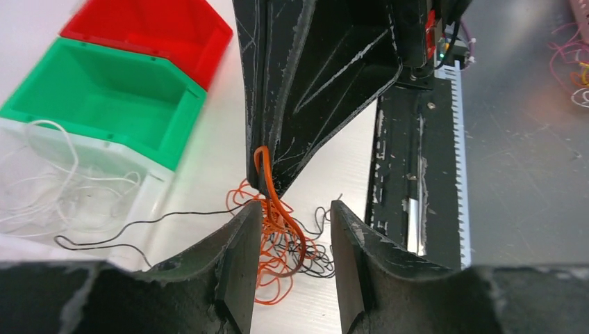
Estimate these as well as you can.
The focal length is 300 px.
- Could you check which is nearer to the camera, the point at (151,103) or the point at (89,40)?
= point at (89,40)
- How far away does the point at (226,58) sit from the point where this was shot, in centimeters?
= 47.1
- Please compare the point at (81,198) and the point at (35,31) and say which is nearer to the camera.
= point at (81,198)
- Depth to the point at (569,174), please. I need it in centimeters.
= 42.7
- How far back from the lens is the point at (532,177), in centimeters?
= 42.0
